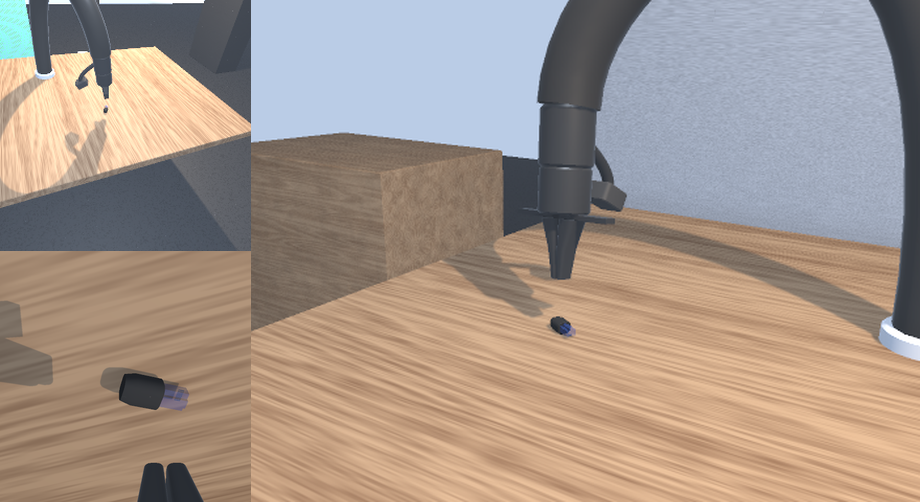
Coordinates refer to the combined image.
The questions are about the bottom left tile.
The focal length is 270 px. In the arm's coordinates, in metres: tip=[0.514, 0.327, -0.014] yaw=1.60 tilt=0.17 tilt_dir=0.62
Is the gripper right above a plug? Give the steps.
Plug: at (151, 393)
Going straight down, the gripper lands at: (147, 402)
Offset right in the picture ≈ 0.002 m
Offset up in the picture ≈ 0.005 m
Picture right, in the arm's axes = (cos(yaw), sin(yaw)) = (cos(1.60), sin(1.60)) = (-0.029, 1.000)
Picture up, in the arm's axes = (-sin(yaw), cos(yaw)) = (-1.000, -0.029)
Move = offset right × picture right + offset up × picture up = 0.002 × (-0.029, 1.000) + 0.005 × (-1.000, -0.029) = (-0.005, 0.002) m
Target = tip + move = (0.514, 0.327) + (-0.005, 0.002) = (0.509, 0.329) m
Distance to move = √((-0.005)² + 0.002²) = 0.005 m
Lined up (within 0.02 m)? 0.005 < 0.02, so yes
